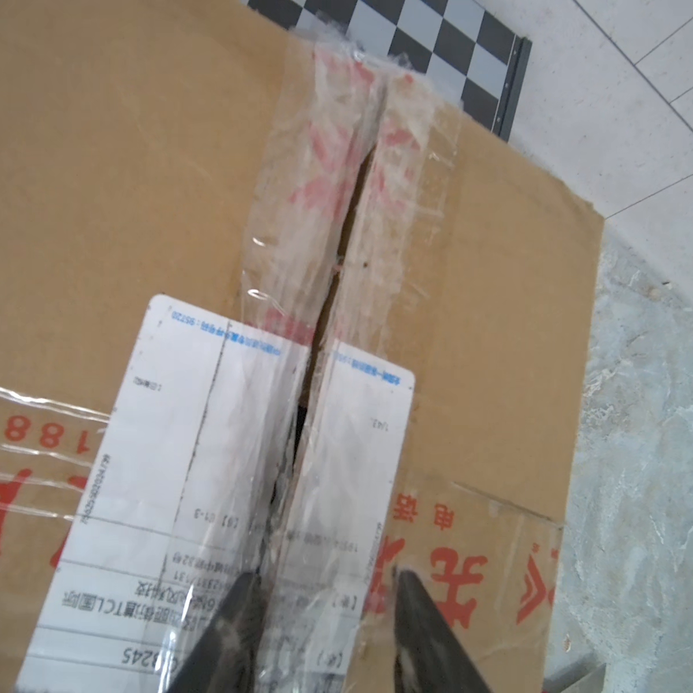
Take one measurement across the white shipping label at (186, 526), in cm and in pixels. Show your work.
Physical size ≈ 4.4 cm
Edges: (84, 491), (254, 550)
Apparent size = √((254 - 84)² + (550 - 491)²) = 180 px
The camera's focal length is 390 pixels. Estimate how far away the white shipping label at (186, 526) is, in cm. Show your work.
Depth = focal length × physical size / apparent size = 390 × 4.4 / 180 = 9.5 cm
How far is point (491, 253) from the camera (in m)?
0.130
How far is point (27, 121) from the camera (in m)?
0.105
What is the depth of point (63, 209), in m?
0.103
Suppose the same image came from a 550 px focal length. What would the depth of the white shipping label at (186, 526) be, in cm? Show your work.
Depth = focal length × physical size / apparent size = 550 × 4.4 / 180 = 13.4 cm
